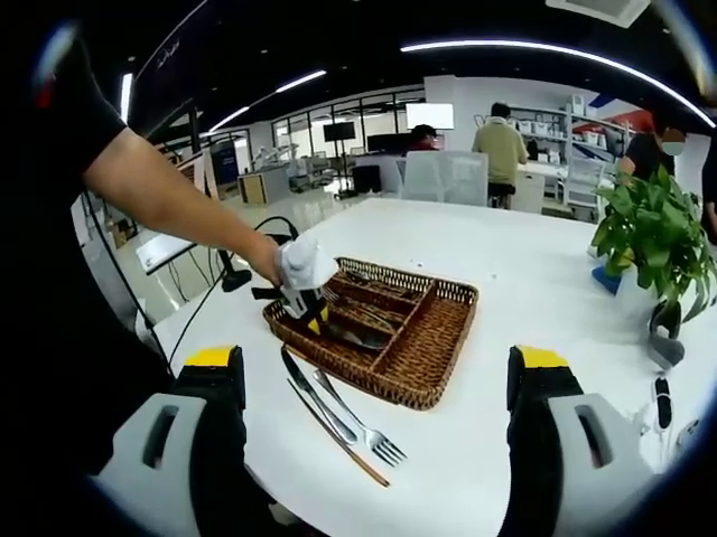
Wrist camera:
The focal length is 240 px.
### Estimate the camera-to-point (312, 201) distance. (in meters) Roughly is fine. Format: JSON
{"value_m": 4.7}

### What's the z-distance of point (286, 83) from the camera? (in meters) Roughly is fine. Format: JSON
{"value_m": 4.0}

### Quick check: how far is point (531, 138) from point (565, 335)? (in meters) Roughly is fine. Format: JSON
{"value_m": 5.1}

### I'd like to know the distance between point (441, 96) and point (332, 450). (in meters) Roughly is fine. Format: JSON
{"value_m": 5.7}

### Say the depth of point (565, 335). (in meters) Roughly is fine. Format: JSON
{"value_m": 0.3}

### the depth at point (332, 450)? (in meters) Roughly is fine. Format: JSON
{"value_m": 0.2}

